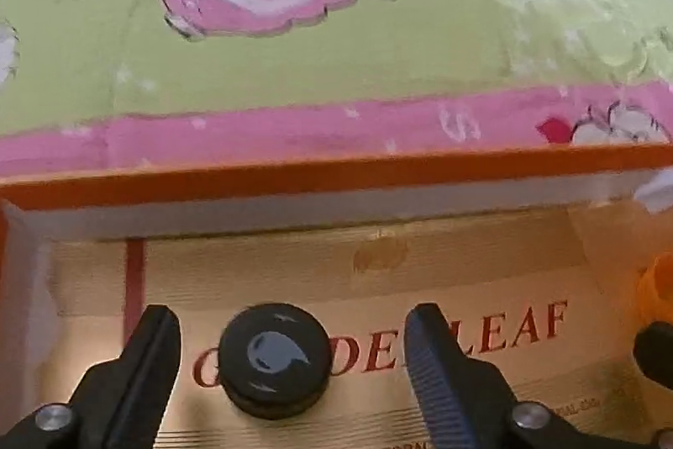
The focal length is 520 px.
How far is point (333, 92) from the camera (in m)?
0.202
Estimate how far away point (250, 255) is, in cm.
15.3
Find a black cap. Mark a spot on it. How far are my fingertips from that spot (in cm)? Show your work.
Where the fingertips would meet: at (294, 317), depth ≈ 13.1 cm
Black cap: at (275, 356), depth ≈ 12.4 cm
Forward = object depth - fingertip depth = 12.4 - 13.1 = -0.7 cm
Right of the fingertips ≈ -0.5 cm
Down from the fingertips ≈ 0.8 cm
Total distance = sqrt(forward^2 + right^2 + down^2) = sqrt((-0.7)^2 + (-0.5)^2 + 0.8^2) = 1.2 cm
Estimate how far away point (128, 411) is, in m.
0.080
